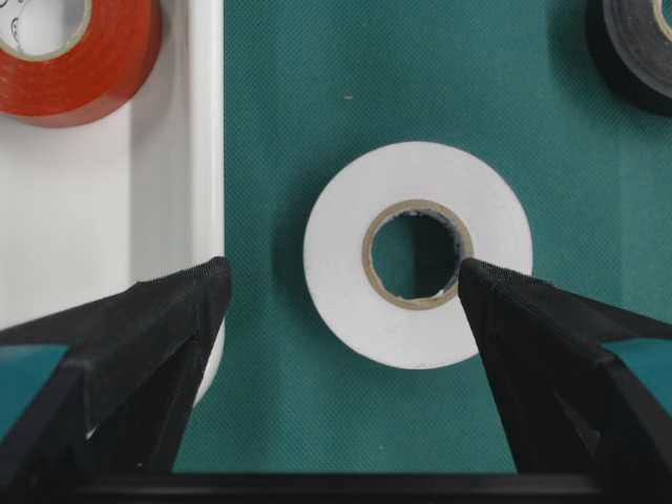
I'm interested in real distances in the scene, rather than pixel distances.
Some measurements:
what is distance between pixel x=110, y=125 and pixel x=40, y=390
Answer in a sentence.
Answer:
The real-world distance between pixel x=110, y=125 and pixel x=40, y=390 is approximately 0.167 metres.
Quick check: how far is pixel x=244, y=32 from pixel x=343, y=434? Answer in a sentence.
Answer:
distance from pixel x=244, y=32 to pixel x=343, y=434 is roughly 0.148 metres
Give me the range from the camera to pixel x=263, y=130. Answer in a sentence.
Answer:
The distance from the camera to pixel x=263, y=130 comes out to 0.240 metres.
Work out how far pixel x=627, y=163 is from pixel x=282, y=288. Answer in a sentence.
Answer:
The real-world distance between pixel x=627, y=163 and pixel x=282, y=288 is approximately 0.130 metres.
How far away from the viewer does pixel x=343, y=434 sit? Answer in a sentence.
Answer:
The z-distance from the camera to pixel x=343, y=434 is 0.232 metres.
What depth does the camera see pixel x=282, y=288 at? Answer in a sentence.
Answer:
As far as I can tell, pixel x=282, y=288 is 0.236 metres from the camera.
From the viewpoint of this shot, is pixel x=40, y=390 under 0.14 metres away? Return a boolean.
Answer:
True
What's the distance from my viewpoint to pixel x=110, y=125? Answer in a sentence.
Answer:
From the lens, pixel x=110, y=125 is about 0.240 metres away.
